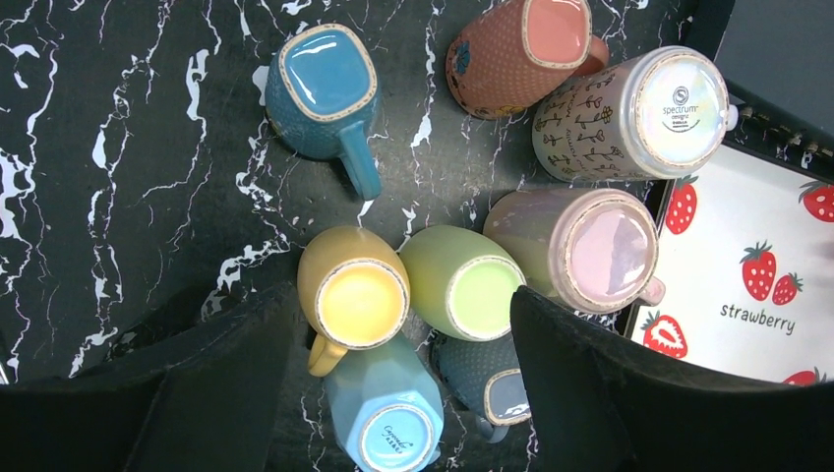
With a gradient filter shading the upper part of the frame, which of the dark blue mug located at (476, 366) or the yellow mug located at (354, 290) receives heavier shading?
The yellow mug.
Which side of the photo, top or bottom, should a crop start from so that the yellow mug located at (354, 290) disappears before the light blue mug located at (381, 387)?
Top.
